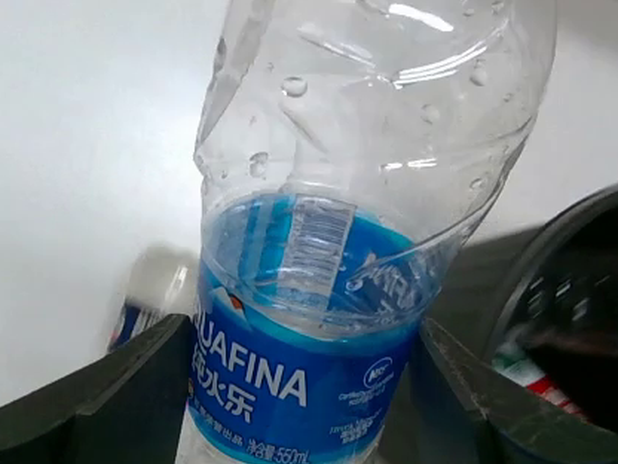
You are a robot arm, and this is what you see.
Tell me if the point at (219, 377) is farther away than the point at (2, 73). Return a boolean.
False
Tell me if the point at (251, 449) is farther away than the point at (132, 277). Return a boolean.
False
Tell me if the point at (156, 29) is farther away than the point at (556, 189). Return a boolean.
False
Estimate the camera's range to the point at (95, 176). Round it. Tell me briefly.
Relative to the camera, the point at (95, 176) sits at a depth of 45 cm.
